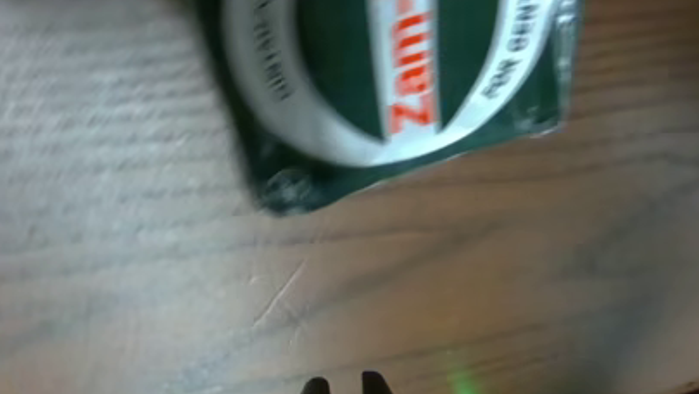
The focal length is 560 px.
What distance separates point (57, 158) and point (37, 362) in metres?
0.06

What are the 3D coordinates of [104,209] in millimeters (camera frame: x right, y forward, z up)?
(-52, 117, -3)

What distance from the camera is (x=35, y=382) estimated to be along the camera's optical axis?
14.2 centimetres

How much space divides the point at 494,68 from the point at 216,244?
75 millimetres

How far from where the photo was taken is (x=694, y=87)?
0.515 ft

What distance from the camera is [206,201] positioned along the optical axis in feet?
0.41

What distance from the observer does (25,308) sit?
12.6cm

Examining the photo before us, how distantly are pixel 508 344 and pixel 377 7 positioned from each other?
0.17 m

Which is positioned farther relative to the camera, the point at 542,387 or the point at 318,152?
the point at 542,387

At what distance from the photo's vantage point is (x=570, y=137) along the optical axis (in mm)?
153

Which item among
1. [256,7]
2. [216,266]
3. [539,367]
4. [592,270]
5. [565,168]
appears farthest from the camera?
[539,367]

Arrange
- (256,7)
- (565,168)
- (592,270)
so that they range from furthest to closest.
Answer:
(592,270) → (565,168) → (256,7)

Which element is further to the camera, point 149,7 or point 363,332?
point 363,332

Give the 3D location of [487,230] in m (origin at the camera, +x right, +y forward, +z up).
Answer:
(0.041, 0.167, -0.010)

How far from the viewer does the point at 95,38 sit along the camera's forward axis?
95mm

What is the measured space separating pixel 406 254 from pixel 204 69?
0.268 ft

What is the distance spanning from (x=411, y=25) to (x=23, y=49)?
6.4 cm

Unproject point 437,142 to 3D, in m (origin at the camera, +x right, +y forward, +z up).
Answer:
(0.016, 0.104, 0.010)

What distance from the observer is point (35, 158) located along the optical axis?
0.342 feet

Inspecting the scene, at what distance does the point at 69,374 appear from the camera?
0.474 ft

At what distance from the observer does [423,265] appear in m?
0.17

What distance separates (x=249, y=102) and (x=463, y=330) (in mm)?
141

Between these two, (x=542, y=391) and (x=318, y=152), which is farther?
(x=542, y=391)
